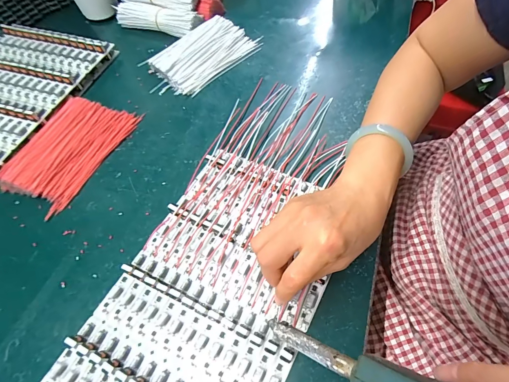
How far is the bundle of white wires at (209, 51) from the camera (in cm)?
44.5
